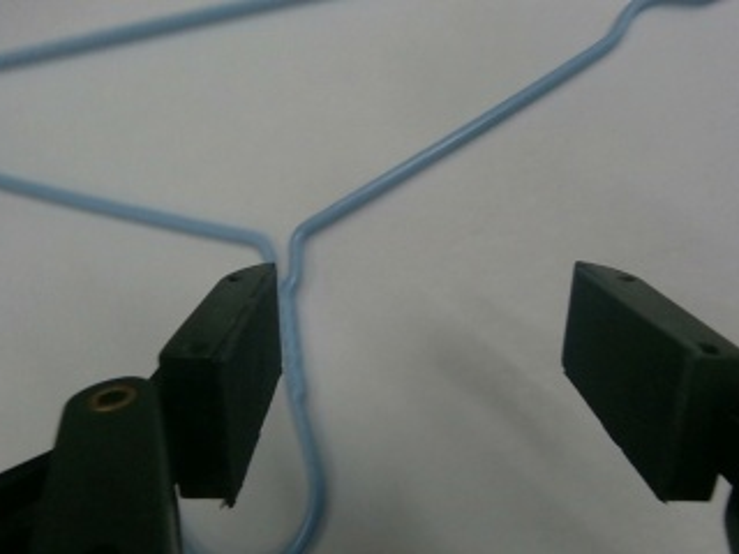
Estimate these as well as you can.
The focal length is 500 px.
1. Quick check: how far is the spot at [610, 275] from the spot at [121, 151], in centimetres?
17.3 cm.
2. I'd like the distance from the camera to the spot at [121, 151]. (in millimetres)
187 mm.
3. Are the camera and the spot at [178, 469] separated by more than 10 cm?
Nope.
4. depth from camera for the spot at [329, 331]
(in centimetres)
15.8 cm.
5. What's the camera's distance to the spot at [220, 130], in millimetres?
184 mm.
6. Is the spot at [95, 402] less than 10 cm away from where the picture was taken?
Yep.
